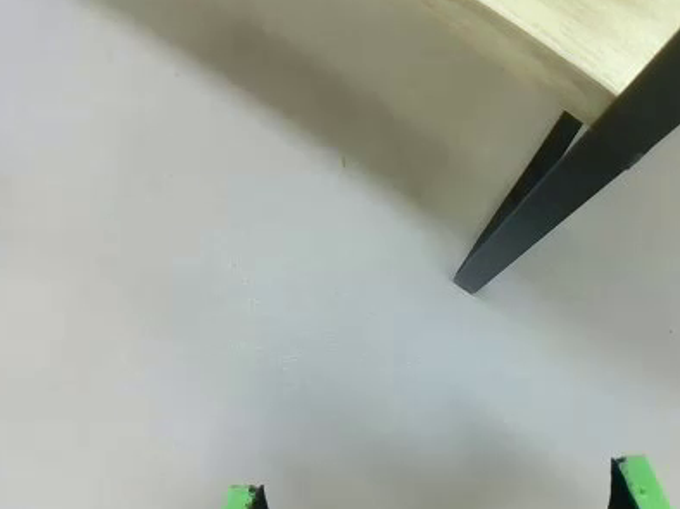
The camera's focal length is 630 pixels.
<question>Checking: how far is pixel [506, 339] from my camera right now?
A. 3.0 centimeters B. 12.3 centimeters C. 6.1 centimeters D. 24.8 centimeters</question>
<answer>D</answer>
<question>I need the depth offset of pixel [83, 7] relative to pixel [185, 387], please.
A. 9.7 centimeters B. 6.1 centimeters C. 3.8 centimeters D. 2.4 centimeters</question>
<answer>C</answer>
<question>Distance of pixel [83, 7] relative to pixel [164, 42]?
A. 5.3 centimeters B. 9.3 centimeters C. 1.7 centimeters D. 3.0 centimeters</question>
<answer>A</answer>
